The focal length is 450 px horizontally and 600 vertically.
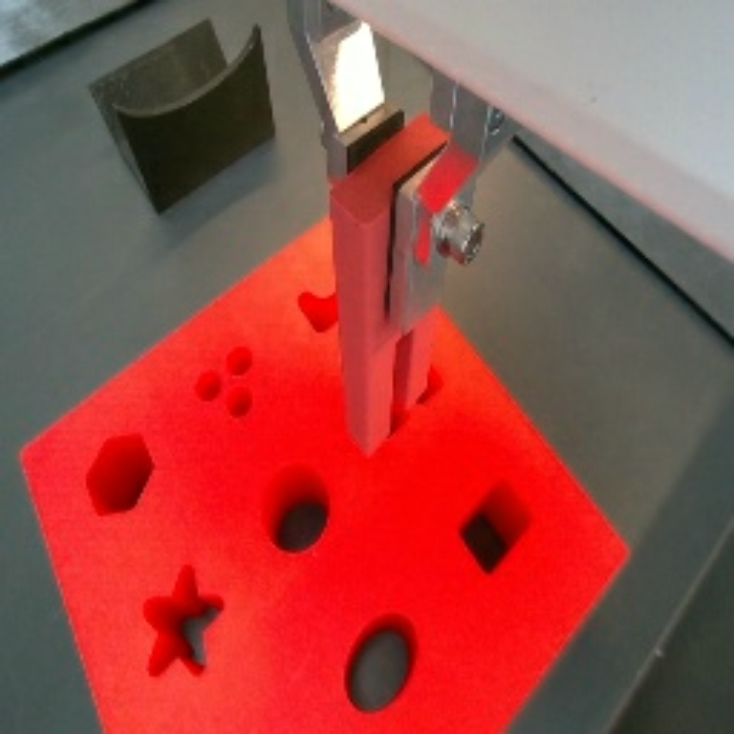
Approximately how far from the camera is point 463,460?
0.781 feet

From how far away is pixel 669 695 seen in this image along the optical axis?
0.224m

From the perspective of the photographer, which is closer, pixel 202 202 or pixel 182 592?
pixel 182 592

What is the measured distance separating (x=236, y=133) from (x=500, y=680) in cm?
35.9

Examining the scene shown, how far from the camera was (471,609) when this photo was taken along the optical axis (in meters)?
0.210

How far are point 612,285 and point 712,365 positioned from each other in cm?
7.8

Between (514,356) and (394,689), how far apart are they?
7.20 inches

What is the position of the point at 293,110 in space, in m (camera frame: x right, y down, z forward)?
(-0.061, -0.185, 0.424)

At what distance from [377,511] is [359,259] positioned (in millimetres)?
133

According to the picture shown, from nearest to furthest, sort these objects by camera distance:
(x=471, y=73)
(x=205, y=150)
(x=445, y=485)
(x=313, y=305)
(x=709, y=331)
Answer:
1. (x=471, y=73)
2. (x=445, y=485)
3. (x=313, y=305)
4. (x=709, y=331)
5. (x=205, y=150)

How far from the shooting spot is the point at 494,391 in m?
0.253

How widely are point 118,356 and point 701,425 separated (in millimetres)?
405

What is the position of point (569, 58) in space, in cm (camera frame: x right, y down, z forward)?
(3.0, -3.3, 6.3)

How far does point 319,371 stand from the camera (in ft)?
0.851

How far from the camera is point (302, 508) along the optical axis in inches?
10.61

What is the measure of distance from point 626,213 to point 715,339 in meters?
0.095

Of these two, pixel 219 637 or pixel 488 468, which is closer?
pixel 219 637

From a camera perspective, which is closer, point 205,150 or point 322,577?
point 322,577

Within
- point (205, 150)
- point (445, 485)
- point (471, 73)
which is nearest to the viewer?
point (471, 73)

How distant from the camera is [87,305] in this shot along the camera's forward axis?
34.1 cm

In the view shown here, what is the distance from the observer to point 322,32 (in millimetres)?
110

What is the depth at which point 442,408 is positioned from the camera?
25.0 centimetres

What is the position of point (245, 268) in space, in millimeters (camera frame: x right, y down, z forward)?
(-89, -60, 353)
